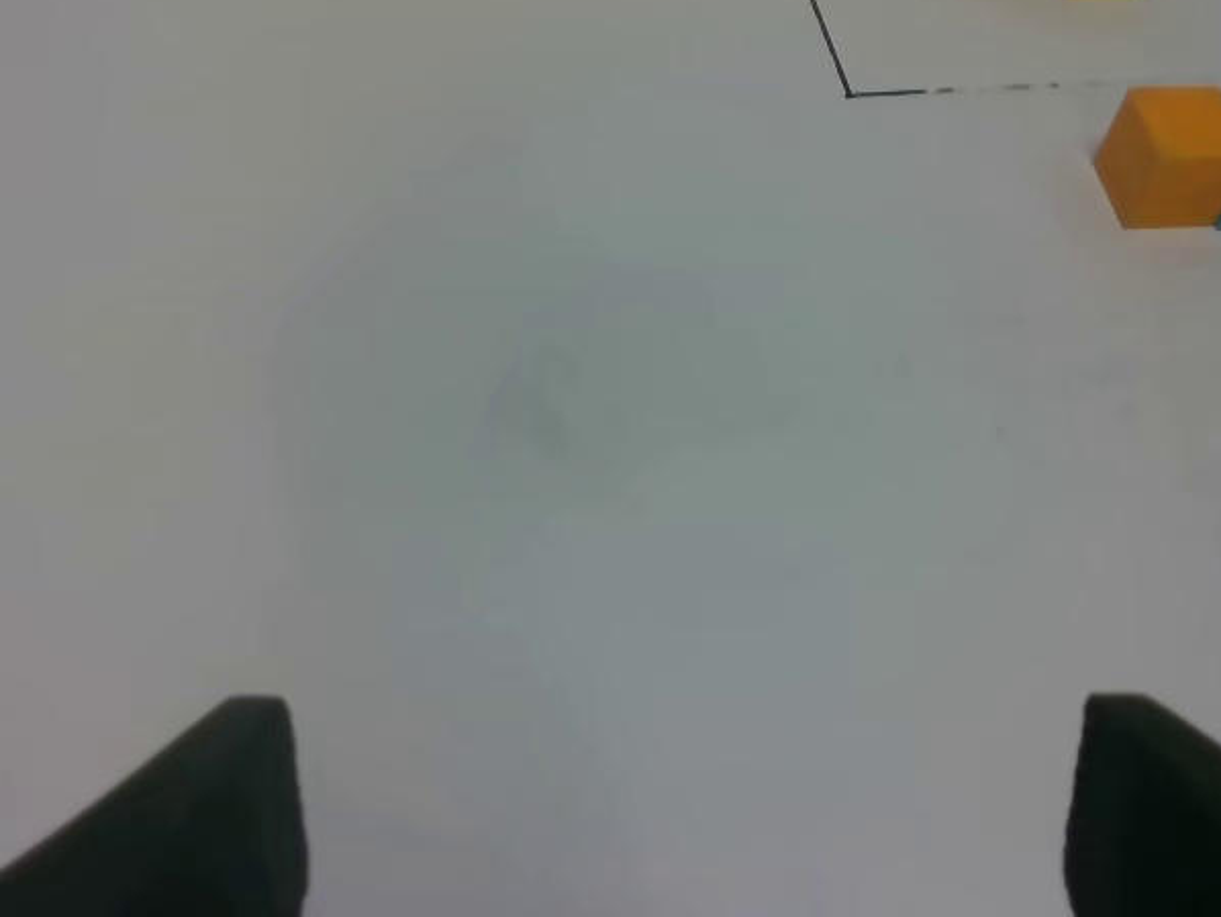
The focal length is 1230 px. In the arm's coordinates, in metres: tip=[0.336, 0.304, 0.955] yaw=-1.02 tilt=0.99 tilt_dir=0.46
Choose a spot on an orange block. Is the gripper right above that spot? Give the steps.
Orange block: at (1177, 152)
Going straight down, the gripper lands: below the picture
Error right in the picture ≈ 0.216 m
Error up in the picture ≈ 0.300 m
Picture right, in the arm's axes = (cos(yaw), sin(yaw)) = (cos(-1.02), sin(-1.02)) = (0.523, -0.852)
Picture up, in the arm's axes = (-sin(yaw), cos(yaw)) = (0.852, 0.523)
Move = error right * picture right + error up * picture up = 0.216 * (0.523, -0.852) + 0.300 * (0.852, 0.523) = (0.369, -0.027) m
Target = tip + move = (0.336, 0.304) + (0.369, -0.027) = (0.705, 0.277) m
Length of the move = sqrt(0.369^2 + (-0.027)^2) = 0.370 m
Lined up (within 0.02 m)? 0.370 >= 0.02, so no
